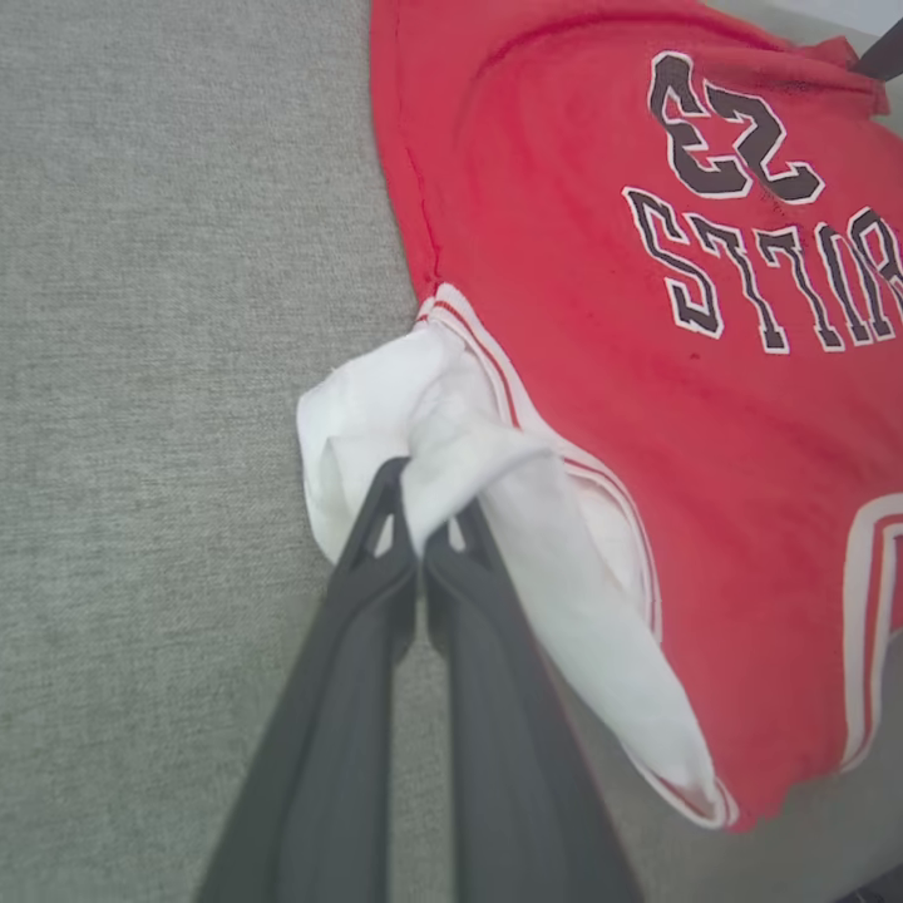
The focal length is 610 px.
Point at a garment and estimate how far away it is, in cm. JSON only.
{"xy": [786, 430], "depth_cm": 22.7}
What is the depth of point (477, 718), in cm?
6.2
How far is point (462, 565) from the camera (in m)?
0.08
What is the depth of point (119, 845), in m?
0.13
